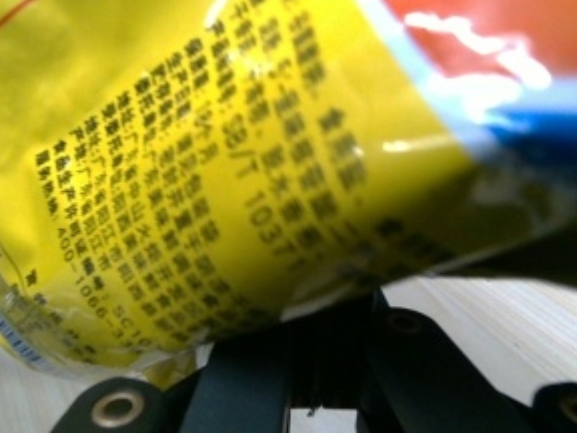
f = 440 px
> What's the depth of the printed pouch at pixel x=187, y=149 in this frame? A rough figure will do.
65 millimeters from the camera.
> Depth of the point at x=177, y=331 from the viewer? A rough figure will do.
About 68 millimeters from the camera.
> Does the gap between the lens and the point at x=235, y=373 exceed 50 millimeters?
yes
> What distance separates the point at x=171, y=61 from the camera? A rough figure will do.
68 millimeters, roughly.
> The point at x=463, y=401 is how far from the camera? A rough figure will do.
About 58 millimeters from the camera.
